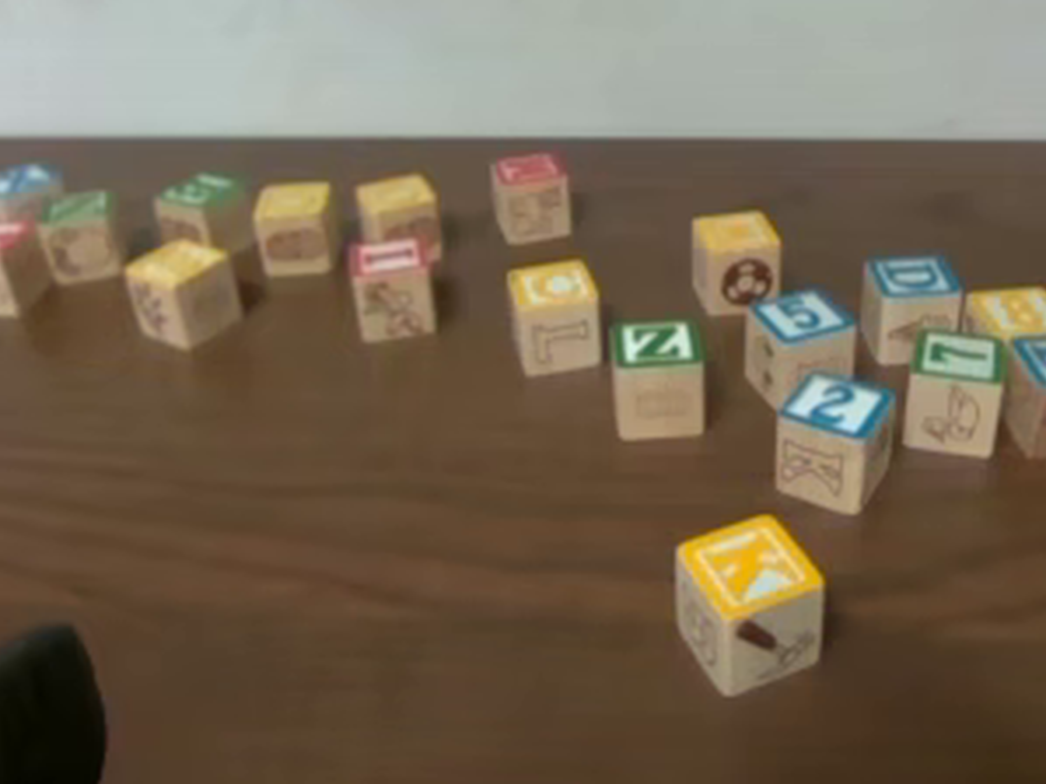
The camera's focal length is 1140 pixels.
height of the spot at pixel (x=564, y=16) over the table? It's 7.0 cm up.
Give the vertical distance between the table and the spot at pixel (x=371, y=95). Its height is 2.9 cm.
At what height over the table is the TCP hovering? The tips are 16.6 cm up.
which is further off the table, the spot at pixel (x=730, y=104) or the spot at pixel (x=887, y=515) The spot at pixel (x=730, y=104) is higher.
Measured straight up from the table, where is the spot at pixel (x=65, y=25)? It's 6.9 cm up.
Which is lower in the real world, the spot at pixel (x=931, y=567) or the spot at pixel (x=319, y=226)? It's the spot at pixel (x=931, y=567).
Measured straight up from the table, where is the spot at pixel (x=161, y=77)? Its height is 3.9 cm.
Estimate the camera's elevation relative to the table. It's 24.5 cm up.
